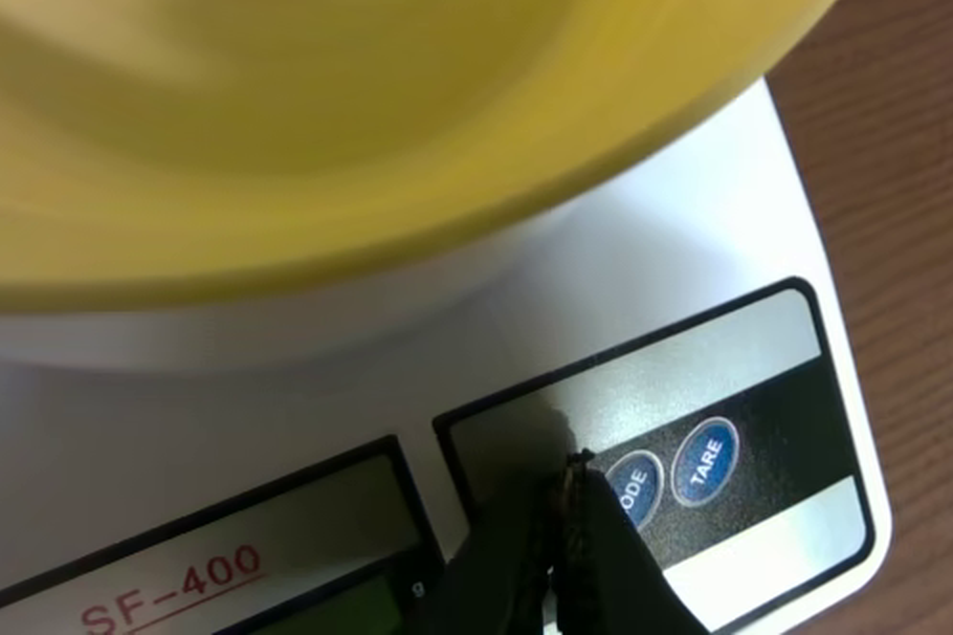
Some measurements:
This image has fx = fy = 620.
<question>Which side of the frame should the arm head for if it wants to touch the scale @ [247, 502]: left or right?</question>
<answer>left</answer>
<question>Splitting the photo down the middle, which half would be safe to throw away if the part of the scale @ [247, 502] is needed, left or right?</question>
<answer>right</answer>
